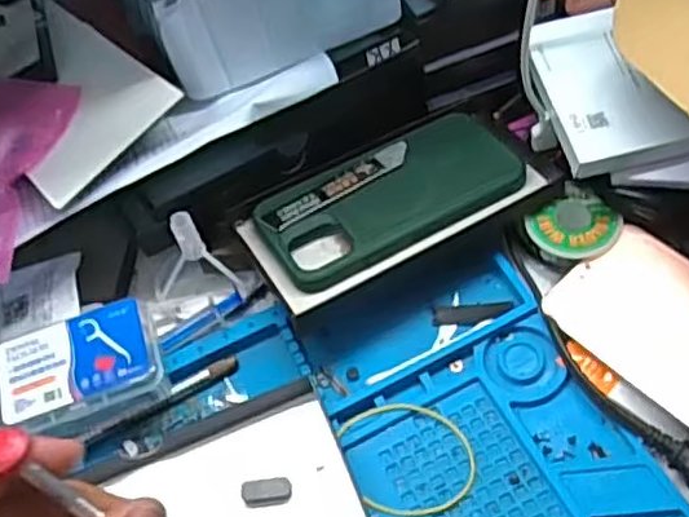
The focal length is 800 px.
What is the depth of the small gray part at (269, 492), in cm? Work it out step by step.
Endpoints: (240, 496), (292, 488)
Real span ~ 2.5 cm
Span in pixels = sqrt((292 - 240)**2 + (496 - 488)**2) = 53 px
Depth = focal length * real span / span in pixels = 800 * 2.5 / 53 = 37.7 cm
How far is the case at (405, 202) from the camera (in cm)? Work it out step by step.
Endpoints: (274, 257), (513, 143)
Real span ~ 15.0 cm
Span in pixels = sqrt((513 - 274)**2 + (257 - 143)**2) = 265 px
Depth = focal length * real span / span in pixels = 800 * 15.0 / 265 = 45.3 cm
